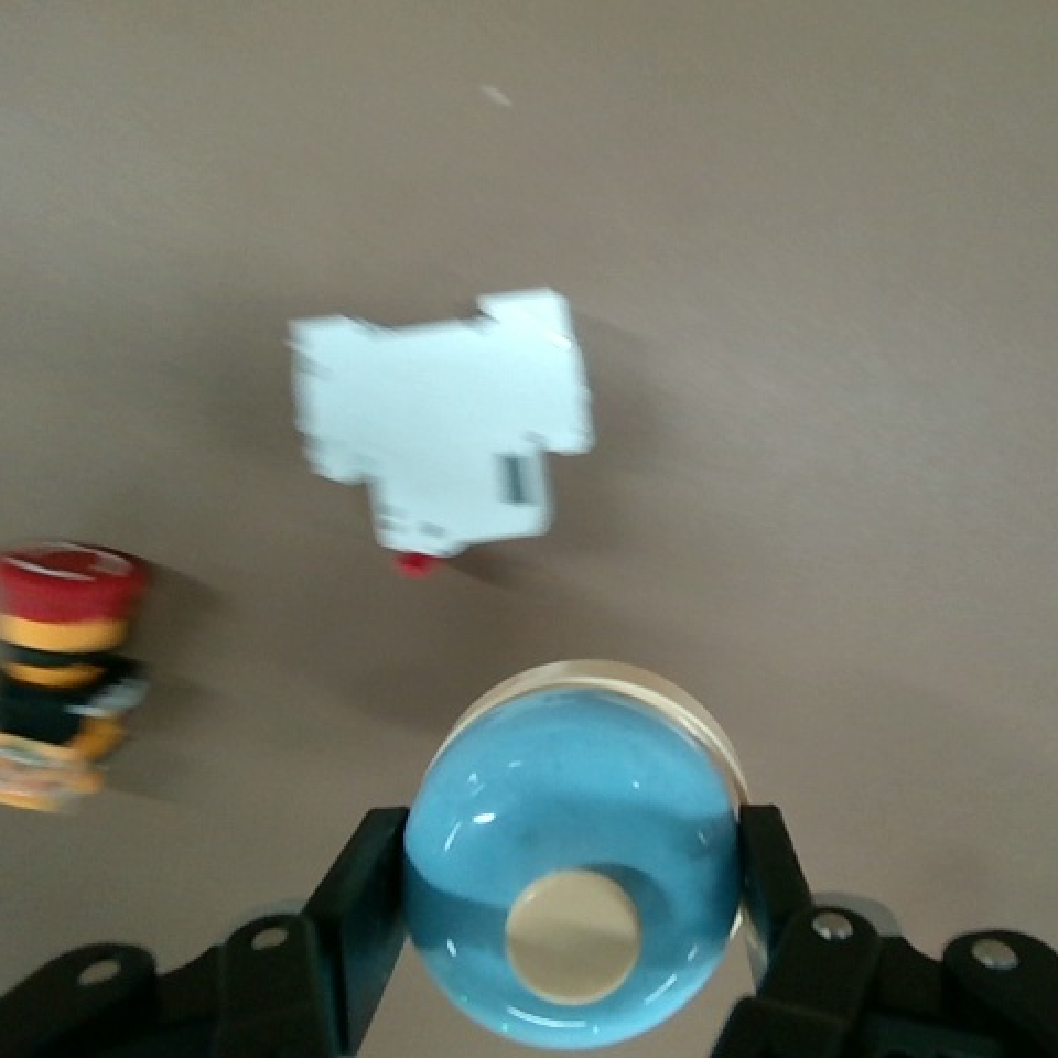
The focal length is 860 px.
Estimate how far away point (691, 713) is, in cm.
15.3
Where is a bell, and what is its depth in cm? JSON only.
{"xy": [571, 884], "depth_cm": 12.6}
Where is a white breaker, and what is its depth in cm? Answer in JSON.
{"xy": [444, 417], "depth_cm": 23.8}
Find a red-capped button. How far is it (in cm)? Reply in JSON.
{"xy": [51, 671], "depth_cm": 25.2}
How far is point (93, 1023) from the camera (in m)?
0.10
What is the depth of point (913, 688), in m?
0.28
